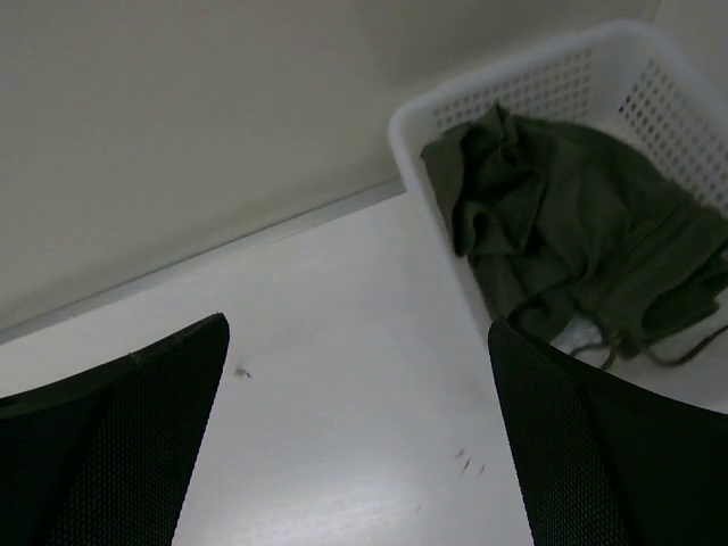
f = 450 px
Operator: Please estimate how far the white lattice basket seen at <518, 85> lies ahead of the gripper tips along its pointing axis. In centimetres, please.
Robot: 34.1cm along the approach axis.
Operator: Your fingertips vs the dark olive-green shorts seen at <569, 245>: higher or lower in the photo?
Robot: In the photo, the fingertips appear lower than the dark olive-green shorts seen at <569, 245>.
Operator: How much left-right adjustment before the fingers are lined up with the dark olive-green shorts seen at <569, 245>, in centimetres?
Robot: 16.3cm to the right, approximately.
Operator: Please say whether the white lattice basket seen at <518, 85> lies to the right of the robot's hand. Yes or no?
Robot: Yes
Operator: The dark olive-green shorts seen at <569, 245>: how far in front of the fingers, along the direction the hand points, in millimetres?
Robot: Approximately 167mm.
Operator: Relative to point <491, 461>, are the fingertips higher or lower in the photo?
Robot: In the photo, the fingertips appear higher than point <491, 461>.
